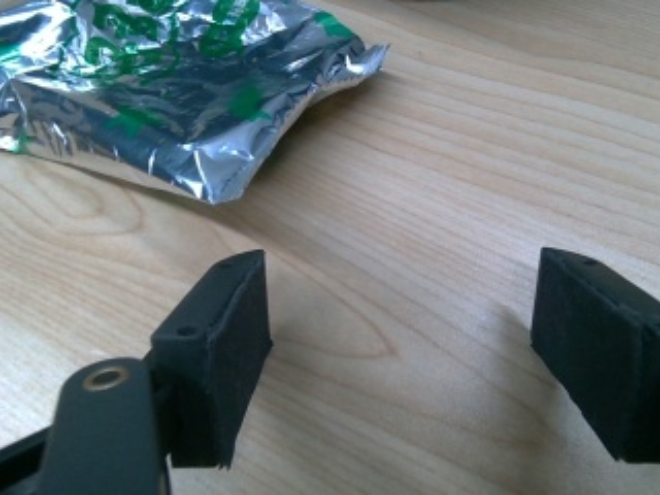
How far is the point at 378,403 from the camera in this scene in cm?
9.9

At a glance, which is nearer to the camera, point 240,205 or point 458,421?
point 458,421

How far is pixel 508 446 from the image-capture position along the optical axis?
0.303 feet

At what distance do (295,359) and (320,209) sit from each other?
0.043 meters

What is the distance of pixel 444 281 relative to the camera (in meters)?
0.113

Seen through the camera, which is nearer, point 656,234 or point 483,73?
point 656,234

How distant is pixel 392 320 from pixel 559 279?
0.138 ft

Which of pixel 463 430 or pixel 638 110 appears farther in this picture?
pixel 638 110

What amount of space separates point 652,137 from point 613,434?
11.0 cm

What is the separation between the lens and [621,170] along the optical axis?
12.8 cm

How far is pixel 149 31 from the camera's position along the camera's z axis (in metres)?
0.156

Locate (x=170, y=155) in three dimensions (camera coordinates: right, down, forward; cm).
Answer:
(-4.0, -2.3, 11.5)

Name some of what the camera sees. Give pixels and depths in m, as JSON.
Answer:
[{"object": "foil packet", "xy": [147, 87], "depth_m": 0.136}]

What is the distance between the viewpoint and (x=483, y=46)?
15.9cm

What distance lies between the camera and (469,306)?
10.9 cm

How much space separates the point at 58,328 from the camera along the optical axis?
113mm

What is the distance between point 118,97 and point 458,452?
128 millimetres

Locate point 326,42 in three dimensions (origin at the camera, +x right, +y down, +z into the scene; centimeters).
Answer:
(-0.1, -6.6, 14.5)
